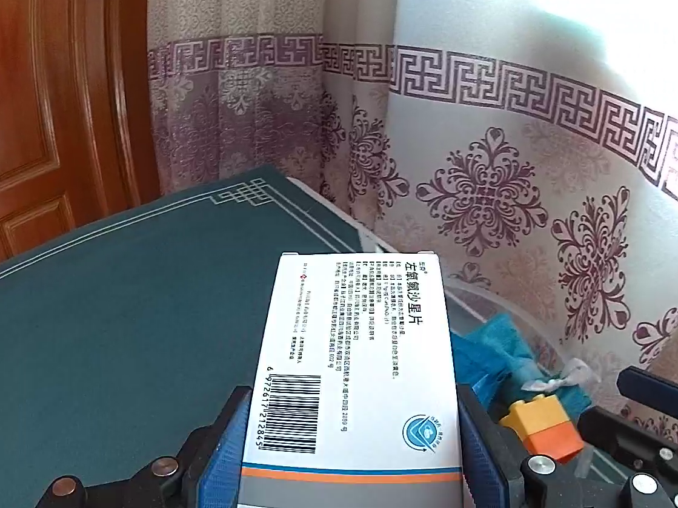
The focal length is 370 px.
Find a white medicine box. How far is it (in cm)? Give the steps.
Location: (353, 377)
Edges: (253, 394), (456, 393)
Span in the image = √((456 − 253)² + (394 − 393)²) = 203 px
Actual span ≈ 6.2 cm
Depth = focal length × actual span ÷ span in the image = 370 × 6.2 ÷ 203 = 11.3 cm
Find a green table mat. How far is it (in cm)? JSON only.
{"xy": [80, 328], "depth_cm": 26.9}
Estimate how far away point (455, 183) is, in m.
0.35
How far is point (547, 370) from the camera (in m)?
0.26
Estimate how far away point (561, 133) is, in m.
0.28
